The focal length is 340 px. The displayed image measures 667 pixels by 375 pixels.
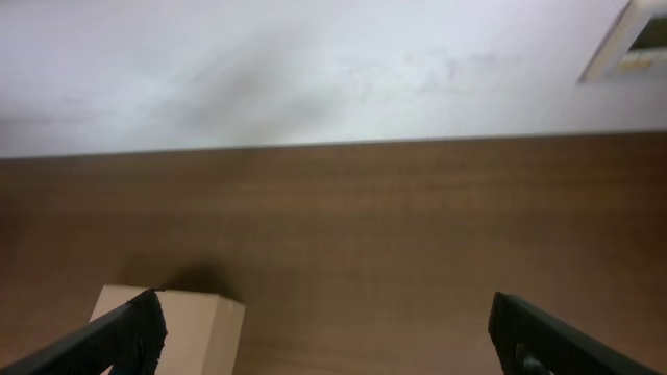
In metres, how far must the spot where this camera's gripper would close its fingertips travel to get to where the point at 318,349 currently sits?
0.469

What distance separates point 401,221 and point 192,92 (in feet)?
1.402

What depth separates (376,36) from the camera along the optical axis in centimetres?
45.9

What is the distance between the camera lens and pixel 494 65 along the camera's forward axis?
0.486 metres

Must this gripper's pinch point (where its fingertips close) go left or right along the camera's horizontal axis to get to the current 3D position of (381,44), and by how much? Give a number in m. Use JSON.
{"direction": "right", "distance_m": 0.072}

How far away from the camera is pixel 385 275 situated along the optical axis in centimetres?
54.7

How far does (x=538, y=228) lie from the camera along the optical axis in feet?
1.771

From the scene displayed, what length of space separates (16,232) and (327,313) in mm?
708

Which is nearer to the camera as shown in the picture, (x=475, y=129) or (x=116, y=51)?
(x=116, y=51)

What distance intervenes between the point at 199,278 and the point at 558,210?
62.0cm

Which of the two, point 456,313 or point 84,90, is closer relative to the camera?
point 456,313

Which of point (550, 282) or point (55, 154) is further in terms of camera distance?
point (55, 154)

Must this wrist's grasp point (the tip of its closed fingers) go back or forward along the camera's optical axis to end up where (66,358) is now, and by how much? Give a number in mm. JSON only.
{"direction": "back", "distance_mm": 35}

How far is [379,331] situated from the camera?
0.509 metres

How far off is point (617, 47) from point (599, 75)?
5.3cm

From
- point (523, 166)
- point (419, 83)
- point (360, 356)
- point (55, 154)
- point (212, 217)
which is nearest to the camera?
point (360, 356)

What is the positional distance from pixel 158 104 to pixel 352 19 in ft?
1.304

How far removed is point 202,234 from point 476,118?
1.789ft

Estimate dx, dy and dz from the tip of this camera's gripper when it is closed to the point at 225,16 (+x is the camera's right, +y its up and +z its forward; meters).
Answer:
(-0.139, 0.262, 0.353)

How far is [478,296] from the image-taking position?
50.8cm

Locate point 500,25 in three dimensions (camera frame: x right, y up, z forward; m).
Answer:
(0.218, 0.206, 0.429)

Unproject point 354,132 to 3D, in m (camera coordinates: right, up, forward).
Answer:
(0.047, 0.104, 0.657)

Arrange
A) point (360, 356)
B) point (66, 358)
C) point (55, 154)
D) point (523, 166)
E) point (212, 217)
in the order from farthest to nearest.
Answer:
1. point (55, 154)
2. point (212, 217)
3. point (523, 166)
4. point (360, 356)
5. point (66, 358)

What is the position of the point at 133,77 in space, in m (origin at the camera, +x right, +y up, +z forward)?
(-0.331, 0.183, 0.565)

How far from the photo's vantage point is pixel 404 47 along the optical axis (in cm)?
47.1

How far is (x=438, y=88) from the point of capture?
21.08 inches

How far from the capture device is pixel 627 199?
21.18 inches
